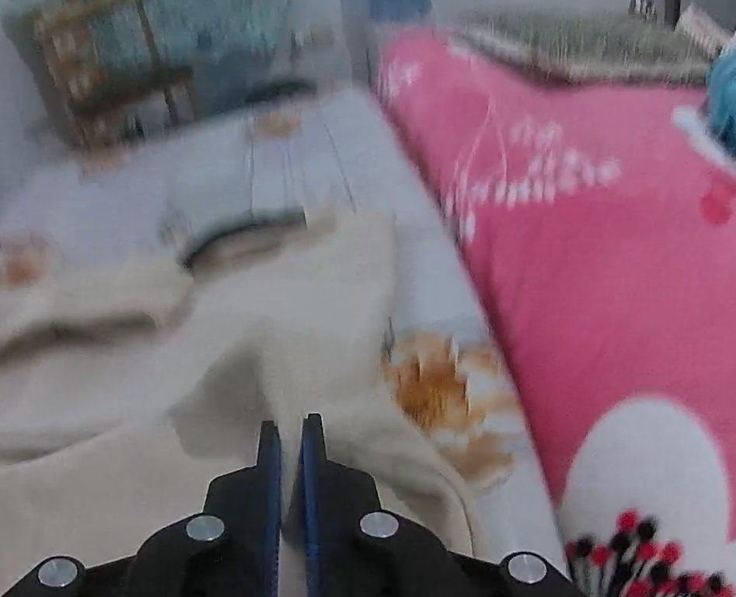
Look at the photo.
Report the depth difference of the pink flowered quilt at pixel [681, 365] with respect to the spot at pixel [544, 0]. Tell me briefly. About -147.9 centimetres.
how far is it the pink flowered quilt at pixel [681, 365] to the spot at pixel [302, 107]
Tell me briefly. Approximately 60.0 centimetres.
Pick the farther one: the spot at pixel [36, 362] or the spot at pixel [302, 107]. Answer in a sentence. The more distant is the spot at pixel [302, 107].
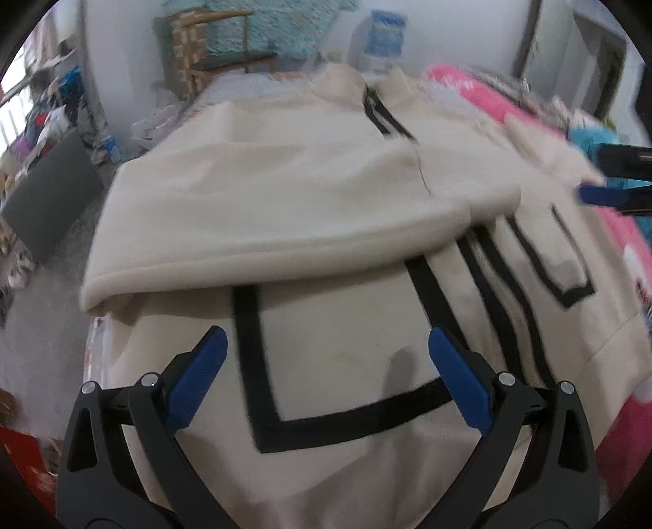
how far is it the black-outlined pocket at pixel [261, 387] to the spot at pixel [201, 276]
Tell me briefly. Approximately 6.1 centimetres.
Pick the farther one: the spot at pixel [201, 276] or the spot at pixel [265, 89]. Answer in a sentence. The more distant is the spot at pixel [265, 89].
